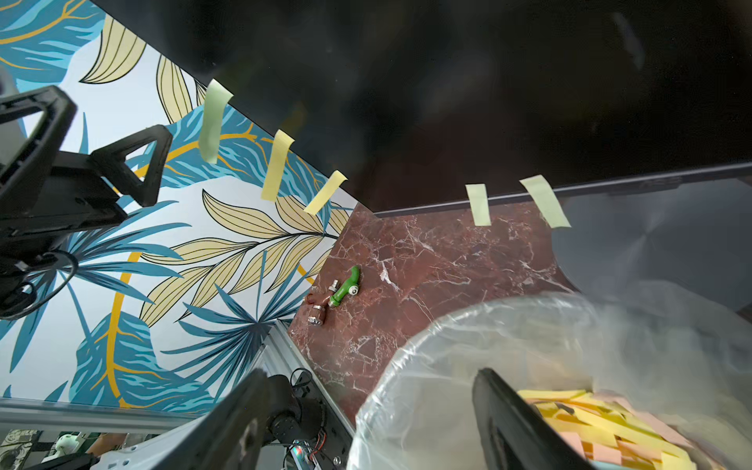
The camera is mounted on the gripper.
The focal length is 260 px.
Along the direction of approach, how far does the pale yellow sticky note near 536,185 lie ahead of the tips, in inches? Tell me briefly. Approx. 7.4in.
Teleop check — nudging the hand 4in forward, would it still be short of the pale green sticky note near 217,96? yes
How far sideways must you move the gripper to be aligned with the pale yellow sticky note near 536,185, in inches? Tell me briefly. Just about 6.3in right.
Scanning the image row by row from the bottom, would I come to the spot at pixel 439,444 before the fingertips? Yes.
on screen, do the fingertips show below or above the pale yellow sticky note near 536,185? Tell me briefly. In the camera image, the fingertips are below the pale yellow sticky note near 536,185.
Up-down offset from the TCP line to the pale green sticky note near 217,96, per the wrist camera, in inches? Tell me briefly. Around 3.2in up, I think.
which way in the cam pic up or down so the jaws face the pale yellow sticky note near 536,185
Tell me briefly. Up in the wrist-cam view.
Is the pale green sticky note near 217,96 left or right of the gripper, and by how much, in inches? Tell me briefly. It's 5.8in left.
